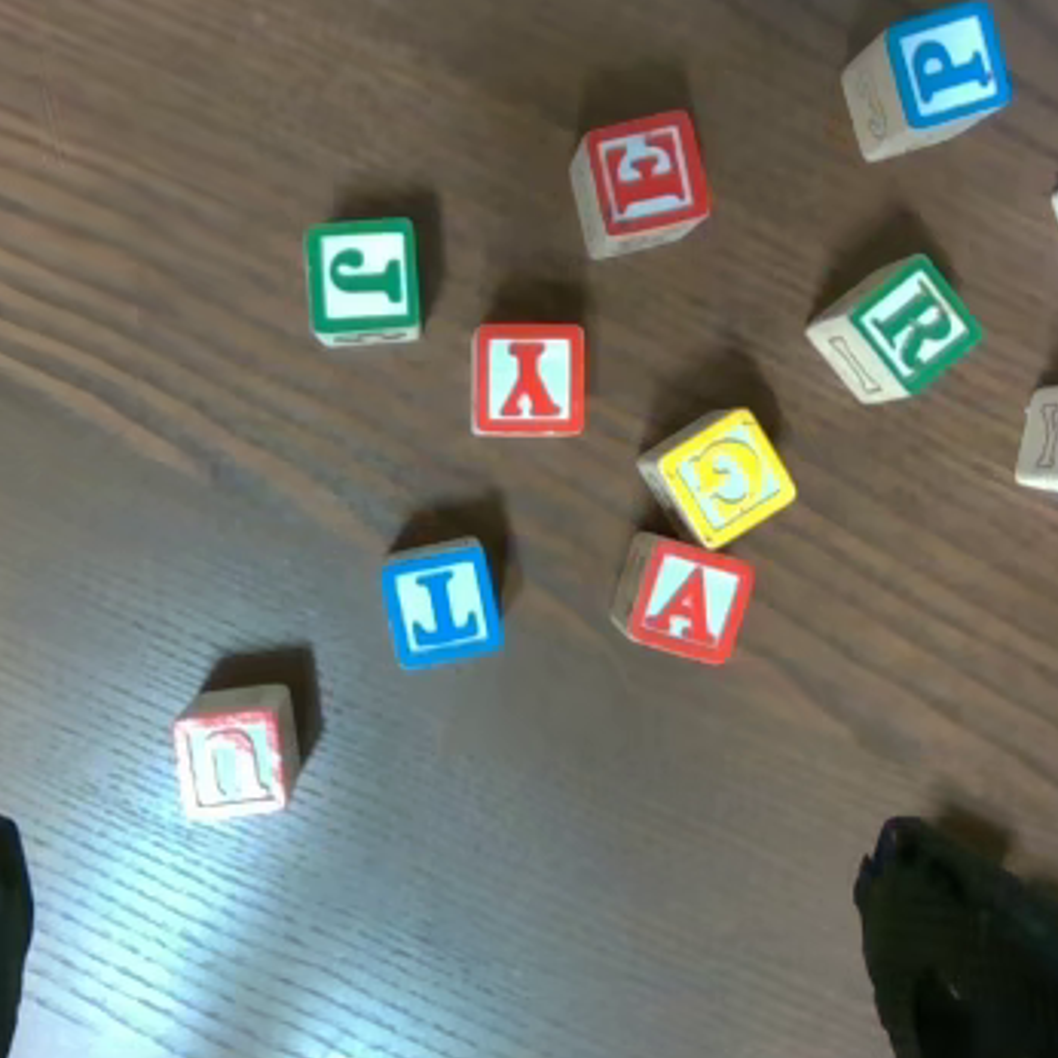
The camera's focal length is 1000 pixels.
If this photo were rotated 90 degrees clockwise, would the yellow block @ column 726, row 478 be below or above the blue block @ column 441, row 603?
below
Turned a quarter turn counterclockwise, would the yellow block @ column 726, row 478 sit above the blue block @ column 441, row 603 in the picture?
yes
